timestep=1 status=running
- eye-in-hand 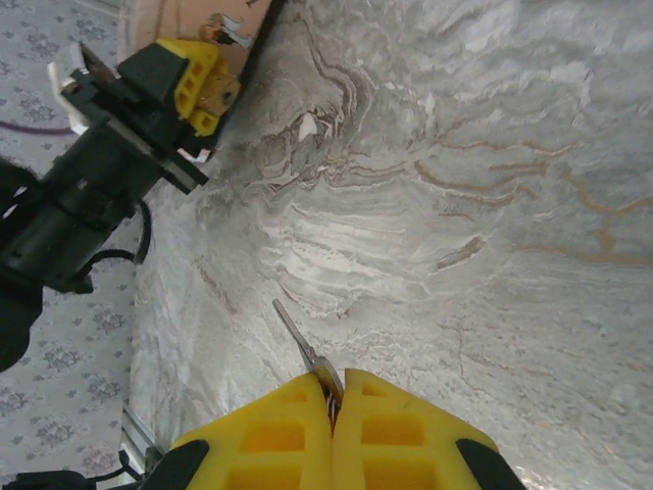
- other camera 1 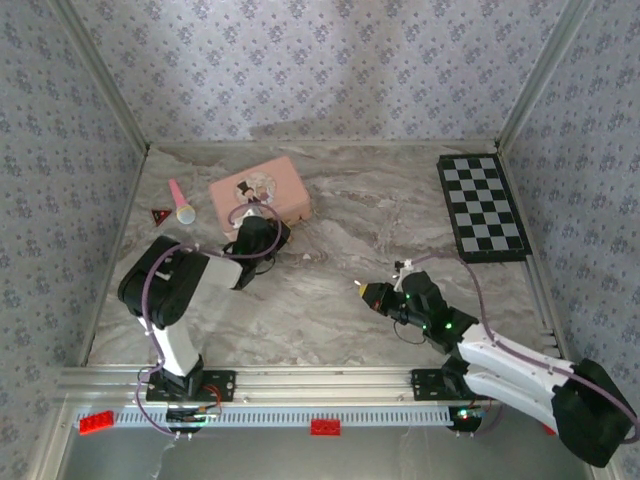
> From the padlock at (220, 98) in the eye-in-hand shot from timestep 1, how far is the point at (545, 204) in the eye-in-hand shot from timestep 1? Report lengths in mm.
239
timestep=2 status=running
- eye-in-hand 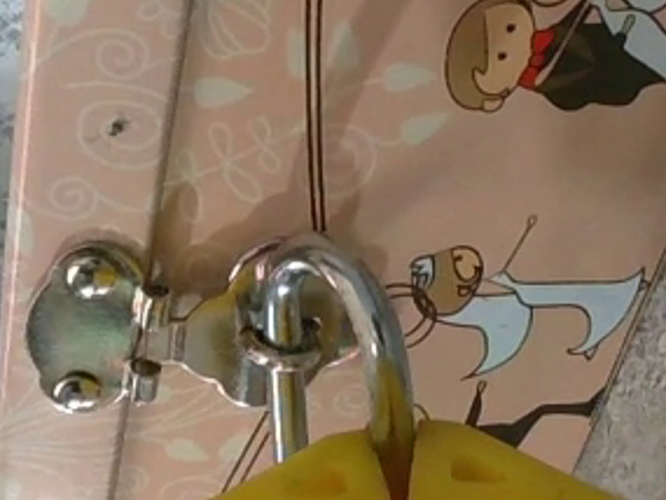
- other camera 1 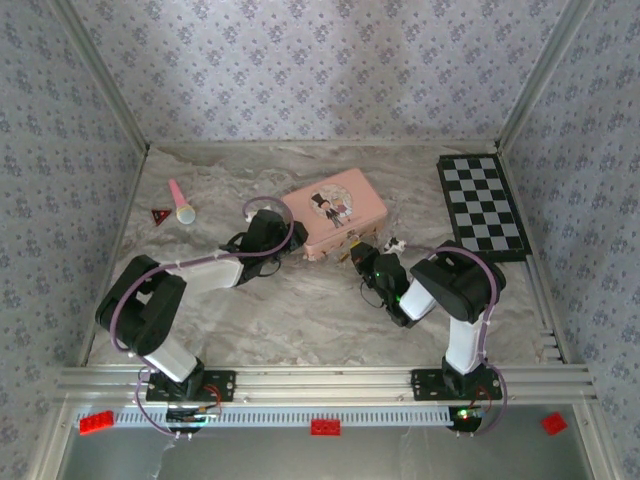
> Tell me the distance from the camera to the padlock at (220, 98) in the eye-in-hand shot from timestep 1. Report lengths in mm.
293
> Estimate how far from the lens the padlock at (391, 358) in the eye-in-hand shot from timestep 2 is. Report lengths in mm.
91
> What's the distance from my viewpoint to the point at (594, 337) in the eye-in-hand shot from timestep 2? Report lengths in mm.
129
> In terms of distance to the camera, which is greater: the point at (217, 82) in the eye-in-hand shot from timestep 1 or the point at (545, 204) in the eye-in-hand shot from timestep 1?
point at (217, 82) in the eye-in-hand shot from timestep 1
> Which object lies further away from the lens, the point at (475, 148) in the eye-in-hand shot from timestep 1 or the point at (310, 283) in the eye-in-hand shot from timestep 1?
point at (310, 283) in the eye-in-hand shot from timestep 1
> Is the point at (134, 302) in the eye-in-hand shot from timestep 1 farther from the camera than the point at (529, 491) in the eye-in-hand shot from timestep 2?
Yes
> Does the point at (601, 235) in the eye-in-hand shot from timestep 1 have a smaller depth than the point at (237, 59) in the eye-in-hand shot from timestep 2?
No
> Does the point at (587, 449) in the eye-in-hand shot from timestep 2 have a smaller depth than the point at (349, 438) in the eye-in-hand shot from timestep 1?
No
